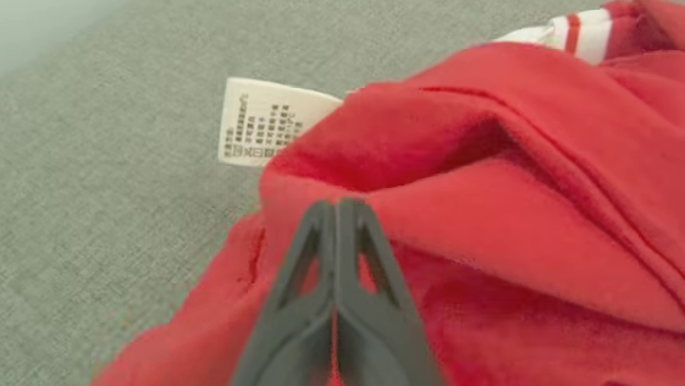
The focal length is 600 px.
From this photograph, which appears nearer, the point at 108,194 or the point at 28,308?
the point at 28,308

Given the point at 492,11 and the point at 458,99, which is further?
the point at 492,11

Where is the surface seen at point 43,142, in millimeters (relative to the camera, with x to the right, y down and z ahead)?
(-130, -22, 256)

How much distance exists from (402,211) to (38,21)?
413 millimetres

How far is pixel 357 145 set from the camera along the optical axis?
15.2 cm

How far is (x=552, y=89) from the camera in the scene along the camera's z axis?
148mm

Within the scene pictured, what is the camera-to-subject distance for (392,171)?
5.92 inches

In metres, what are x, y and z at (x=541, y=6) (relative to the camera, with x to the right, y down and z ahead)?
(0.123, -0.114, 0.367)

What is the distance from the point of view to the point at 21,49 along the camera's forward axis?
43.6 cm

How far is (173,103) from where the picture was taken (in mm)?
276

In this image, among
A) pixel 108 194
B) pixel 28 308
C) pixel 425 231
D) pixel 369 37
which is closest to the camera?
pixel 425 231

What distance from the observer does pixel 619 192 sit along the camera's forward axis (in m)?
0.139

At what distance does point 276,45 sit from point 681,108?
0.205 metres

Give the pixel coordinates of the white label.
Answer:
[258, 121]

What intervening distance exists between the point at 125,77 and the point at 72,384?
0.157m

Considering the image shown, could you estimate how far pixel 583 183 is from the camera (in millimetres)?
138

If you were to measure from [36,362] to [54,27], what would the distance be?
34.3cm

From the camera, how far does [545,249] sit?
0.133m
